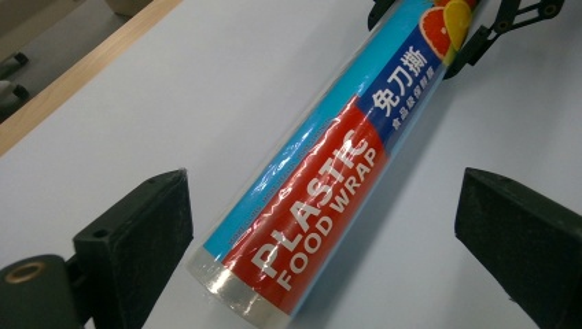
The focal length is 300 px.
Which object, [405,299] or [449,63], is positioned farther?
[449,63]

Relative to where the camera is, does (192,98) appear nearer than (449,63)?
No

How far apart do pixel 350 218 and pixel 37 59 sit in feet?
6.601

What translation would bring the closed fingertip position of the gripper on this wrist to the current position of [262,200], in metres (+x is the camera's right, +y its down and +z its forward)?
(-0.022, 0.009, 0.022)

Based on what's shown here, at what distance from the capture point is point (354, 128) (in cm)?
15.3

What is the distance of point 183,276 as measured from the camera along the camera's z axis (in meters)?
0.196

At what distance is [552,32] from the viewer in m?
0.248

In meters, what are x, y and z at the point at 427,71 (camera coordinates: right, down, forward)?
(0.081, -0.055, 0.177)

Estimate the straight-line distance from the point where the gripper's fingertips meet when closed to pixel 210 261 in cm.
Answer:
5.4

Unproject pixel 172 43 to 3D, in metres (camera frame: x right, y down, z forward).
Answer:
(-0.141, -0.144, 0.350)

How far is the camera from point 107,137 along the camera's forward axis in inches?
11.16

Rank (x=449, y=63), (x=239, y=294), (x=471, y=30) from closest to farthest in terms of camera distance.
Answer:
1. (x=239, y=294)
2. (x=449, y=63)
3. (x=471, y=30)

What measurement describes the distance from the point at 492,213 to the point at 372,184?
77mm

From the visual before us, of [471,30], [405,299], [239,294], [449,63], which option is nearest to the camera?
[239,294]

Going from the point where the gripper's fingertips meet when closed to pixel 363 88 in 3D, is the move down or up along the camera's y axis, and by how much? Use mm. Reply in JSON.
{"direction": "up", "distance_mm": 49}

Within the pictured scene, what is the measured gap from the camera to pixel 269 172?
0.139 metres

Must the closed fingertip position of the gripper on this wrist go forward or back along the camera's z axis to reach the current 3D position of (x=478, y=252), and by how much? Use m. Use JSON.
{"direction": "back", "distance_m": 0.025}

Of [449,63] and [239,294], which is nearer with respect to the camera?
[239,294]

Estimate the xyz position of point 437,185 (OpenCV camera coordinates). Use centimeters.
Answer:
(9.7, 1.4, 19.6)

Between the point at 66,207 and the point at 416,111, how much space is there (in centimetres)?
27.9

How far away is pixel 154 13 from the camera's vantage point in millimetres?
439

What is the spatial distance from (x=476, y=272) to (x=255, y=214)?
130 mm

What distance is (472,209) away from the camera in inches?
3.51

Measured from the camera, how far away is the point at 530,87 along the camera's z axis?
0.733 ft

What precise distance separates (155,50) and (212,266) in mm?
313

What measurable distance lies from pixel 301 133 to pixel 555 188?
0.531 feet

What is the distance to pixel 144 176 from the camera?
248mm
